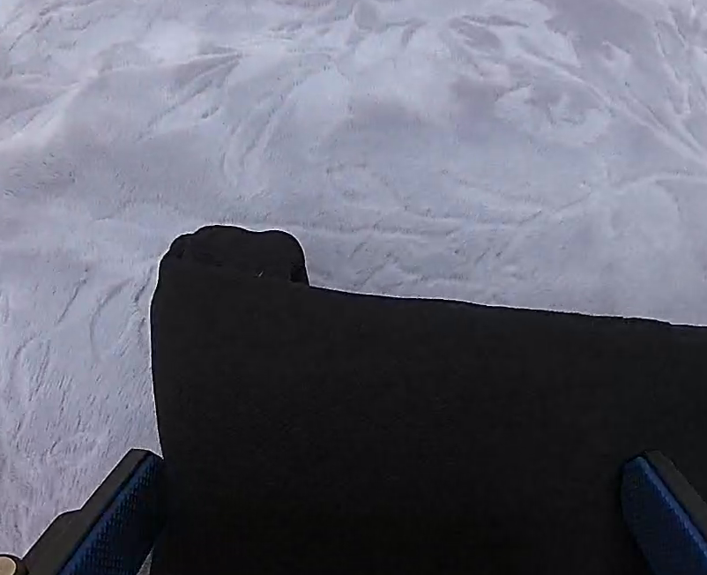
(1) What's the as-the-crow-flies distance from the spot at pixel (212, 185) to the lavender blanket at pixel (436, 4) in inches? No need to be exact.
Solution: 4 inches
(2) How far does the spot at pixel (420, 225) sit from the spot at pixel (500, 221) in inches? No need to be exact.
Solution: 1 inch
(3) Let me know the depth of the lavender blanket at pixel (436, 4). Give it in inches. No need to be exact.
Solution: 7 inches
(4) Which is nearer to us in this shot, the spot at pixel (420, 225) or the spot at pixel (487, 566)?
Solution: The spot at pixel (487, 566)
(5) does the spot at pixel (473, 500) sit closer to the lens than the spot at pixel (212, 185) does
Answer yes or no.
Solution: Yes
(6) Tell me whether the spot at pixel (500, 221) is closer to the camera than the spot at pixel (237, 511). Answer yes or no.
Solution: No
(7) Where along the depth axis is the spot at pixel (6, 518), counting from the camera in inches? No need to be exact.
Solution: 5 inches
